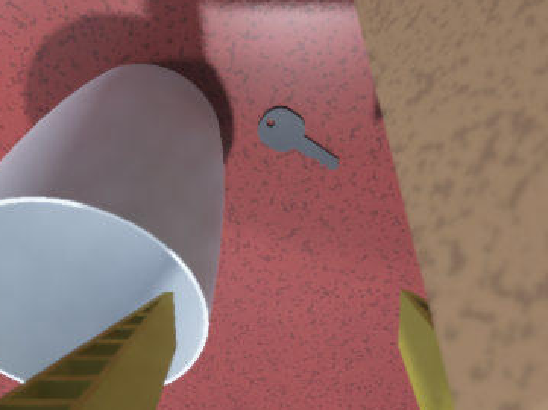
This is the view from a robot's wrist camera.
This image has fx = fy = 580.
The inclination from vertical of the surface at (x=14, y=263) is 2°.
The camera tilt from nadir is 35°.
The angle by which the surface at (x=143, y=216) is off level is 90°.
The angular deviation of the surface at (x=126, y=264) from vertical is 5°.
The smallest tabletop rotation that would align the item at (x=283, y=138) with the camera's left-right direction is 36°.
